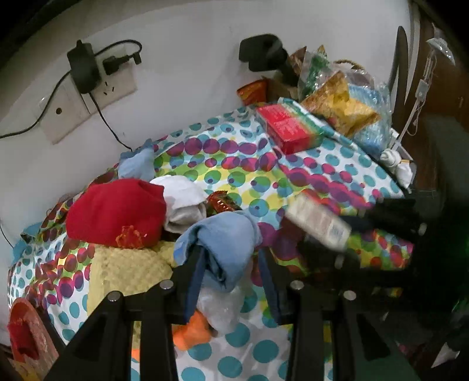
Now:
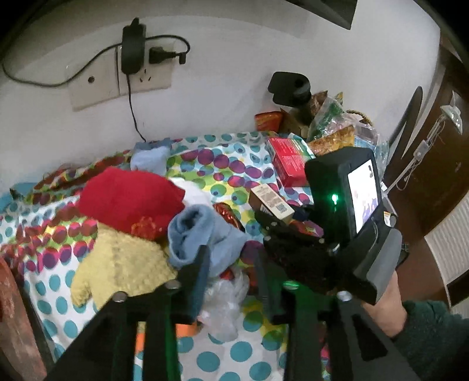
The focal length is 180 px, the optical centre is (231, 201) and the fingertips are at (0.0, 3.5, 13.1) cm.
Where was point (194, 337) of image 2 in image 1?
[210, 343]
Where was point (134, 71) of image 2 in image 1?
[90, 89]
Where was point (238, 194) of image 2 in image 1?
[235, 176]
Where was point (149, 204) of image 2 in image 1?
[125, 212]
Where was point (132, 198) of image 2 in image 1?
[109, 211]
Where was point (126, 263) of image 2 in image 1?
[113, 278]
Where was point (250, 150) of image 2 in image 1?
[239, 126]
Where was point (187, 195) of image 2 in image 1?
[171, 192]
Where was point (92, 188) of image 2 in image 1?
[75, 212]
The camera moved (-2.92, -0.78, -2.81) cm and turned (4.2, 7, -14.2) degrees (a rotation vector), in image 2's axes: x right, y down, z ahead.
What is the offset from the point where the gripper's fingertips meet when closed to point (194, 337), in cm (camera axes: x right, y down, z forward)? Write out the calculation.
Match in image 1: (210, 343)
Lens distortion: too large to triangulate
Depth by eye ≈ 14.6 cm
Right of the camera ≈ -3.9 cm
Down from the camera ≈ 14.1 cm
Offset = (right, down, depth) - fingertips = (-3.9, 14.1, 14.6) - (0.0, 3.5, 13.1) = (-3.9, 10.6, 1.5) cm
Between the fingers? no
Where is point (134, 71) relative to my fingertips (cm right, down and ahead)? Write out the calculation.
Match in image 1: (90, 89)
Lens distortion: too large to triangulate
Depth by eye ≈ 16.0 cm
Right of the camera ≈ -12.5 cm
Down from the camera ≈ -16.8 cm
Offset = (right, down, depth) - fingertips = (-12.5, -16.8, 16.0) - (0.0, 3.5, 13.1) = (-12.5, -20.3, 2.9) cm
Between the fingers? no
